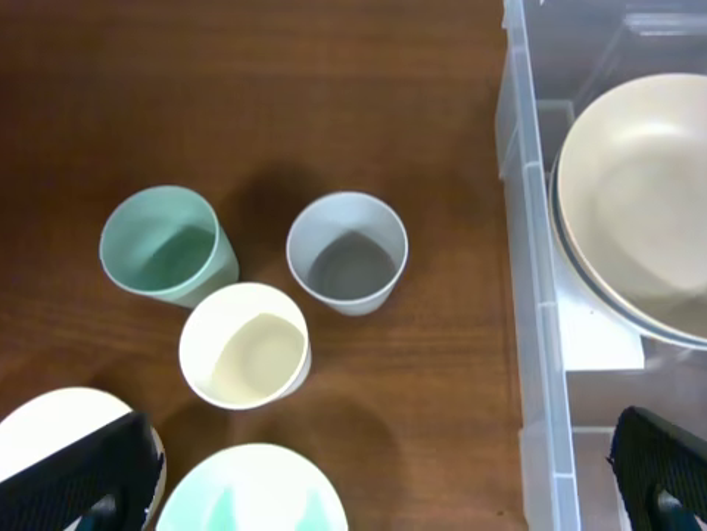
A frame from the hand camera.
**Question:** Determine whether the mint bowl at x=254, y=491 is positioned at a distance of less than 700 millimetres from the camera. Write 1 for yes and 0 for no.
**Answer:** 1

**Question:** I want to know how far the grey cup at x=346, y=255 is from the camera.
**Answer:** Close to 388 millimetres.

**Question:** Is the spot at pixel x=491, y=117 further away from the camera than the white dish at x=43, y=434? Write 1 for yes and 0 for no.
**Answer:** 1

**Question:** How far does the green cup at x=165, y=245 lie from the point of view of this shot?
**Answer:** The depth is 381 millimetres.

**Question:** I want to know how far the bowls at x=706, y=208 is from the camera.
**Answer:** 356 millimetres.

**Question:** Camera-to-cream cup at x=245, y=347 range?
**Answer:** Maybe 368 millimetres.

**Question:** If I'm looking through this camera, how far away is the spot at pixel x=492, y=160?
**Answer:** Roughly 415 millimetres from the viewpoint.

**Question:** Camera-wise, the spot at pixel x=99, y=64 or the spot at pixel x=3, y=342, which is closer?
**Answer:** The spot at pixel x=3, y=342 sits closer.

